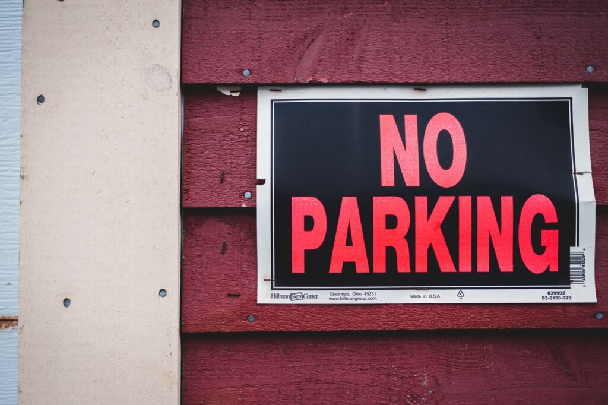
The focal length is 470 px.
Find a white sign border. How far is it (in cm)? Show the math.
Location: (431, 291)
Edge pixels: (259, 199), (592, 194)
Apparent size = √((592 − 259)² + (199 − 194)²) = 333 px
Actual size ≈ 30.6 cm
Distance from the camera = focal length × actual size ÷ apparent size = 470 × 30.6 ÷ 333 = 43.2 cm
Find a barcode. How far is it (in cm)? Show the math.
Location: (577, 266)
Edge pixels: (577, 250), (578, 283)
Apparent size = √((578 − 577)² + (283 − 250)²) = 33 px
Actual size ≈ 3.1 cm
Distance from the camera = focal length × actual size ÷ apparent size = 470 × 3.1 ÷ 33 = 44.2 cm
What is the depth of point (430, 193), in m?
0.434
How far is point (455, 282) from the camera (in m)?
0.433
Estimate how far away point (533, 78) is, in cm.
44.3
